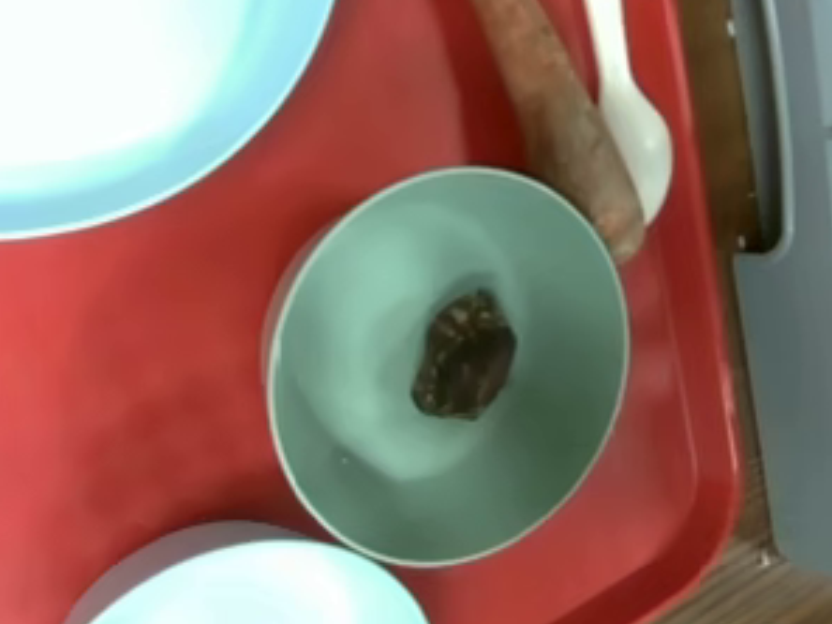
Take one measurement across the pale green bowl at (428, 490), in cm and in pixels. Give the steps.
Real span ≈ 12.3 cm
Opposite edges: (448, 170), (448, 563)
Span in pixels = 563 - 170 = 393 px
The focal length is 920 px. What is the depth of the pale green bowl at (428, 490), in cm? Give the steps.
Distance = focal length · real span / span in pixels = 920 · 12.3 / 393 = 28.8 cm
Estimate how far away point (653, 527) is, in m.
0.39
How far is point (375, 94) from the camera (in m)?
0.28
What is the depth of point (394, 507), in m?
0.30
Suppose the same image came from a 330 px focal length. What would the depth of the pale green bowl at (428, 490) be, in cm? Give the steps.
Distance = focal length · real span / span in pixels = 330 · 12.3 / 393 = 10.3 cm
